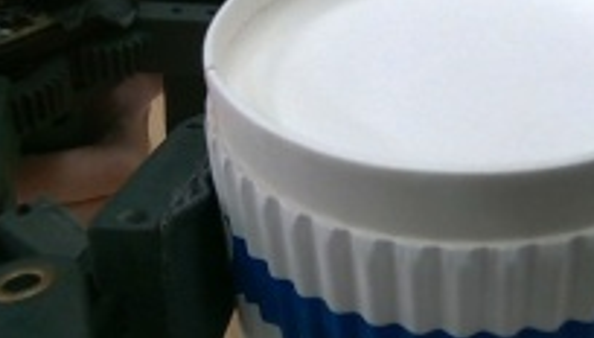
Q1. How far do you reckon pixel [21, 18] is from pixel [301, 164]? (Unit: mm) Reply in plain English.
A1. Pixel [301, 164] lies at a distance from pixel [21, 18] of about 134 millimetres.

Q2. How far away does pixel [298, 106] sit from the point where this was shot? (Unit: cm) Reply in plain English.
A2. Pixel [298, 106] lies at roughly 6.6 centimetres from the camera.

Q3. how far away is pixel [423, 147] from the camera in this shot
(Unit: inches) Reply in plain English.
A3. The z-distance from the camera to pixel [423, 147] is 2.3 inches.

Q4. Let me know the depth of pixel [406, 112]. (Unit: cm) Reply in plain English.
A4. Pixel [406, 112] lies at roughly 6.3 centimetres from the camera.

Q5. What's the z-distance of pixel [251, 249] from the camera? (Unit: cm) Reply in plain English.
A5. The z-distance from the camera to pixel [251, 249] is 6.9 centimetres.

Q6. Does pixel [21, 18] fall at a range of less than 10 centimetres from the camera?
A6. no

